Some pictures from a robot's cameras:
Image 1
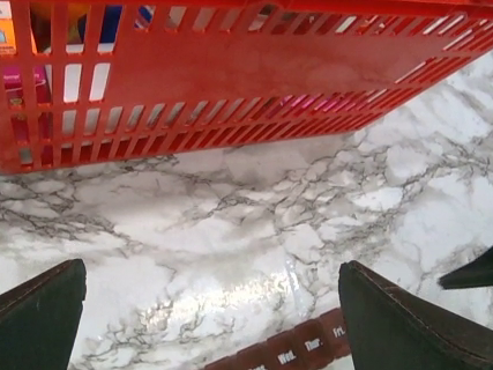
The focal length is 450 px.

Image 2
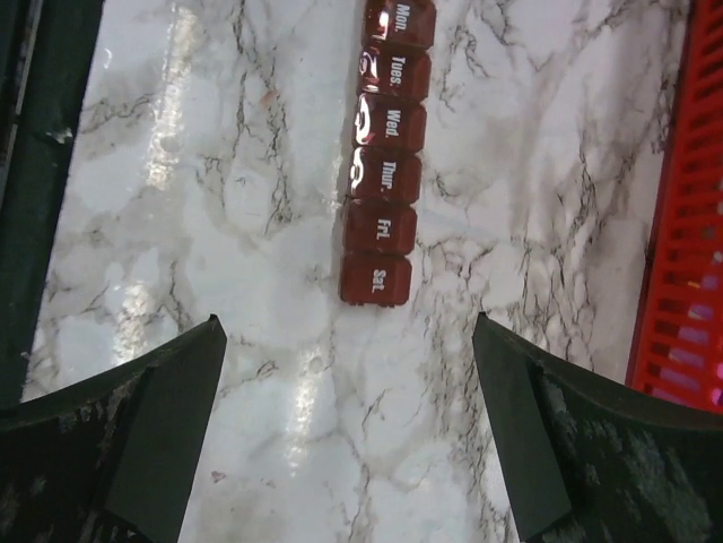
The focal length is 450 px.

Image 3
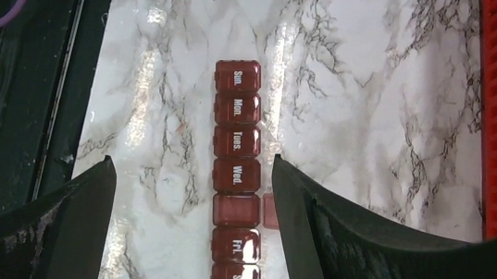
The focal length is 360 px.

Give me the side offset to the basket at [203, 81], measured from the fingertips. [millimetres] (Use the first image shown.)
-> Left: 10 mm
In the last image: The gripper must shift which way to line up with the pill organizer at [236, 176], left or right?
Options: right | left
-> right
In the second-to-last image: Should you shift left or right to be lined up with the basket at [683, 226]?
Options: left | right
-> right
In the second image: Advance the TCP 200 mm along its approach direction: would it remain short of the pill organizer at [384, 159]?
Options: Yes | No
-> No
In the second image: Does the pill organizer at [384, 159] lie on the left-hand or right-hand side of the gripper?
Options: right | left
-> right
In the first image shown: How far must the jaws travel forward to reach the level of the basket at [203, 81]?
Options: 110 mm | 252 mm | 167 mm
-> 167 mm
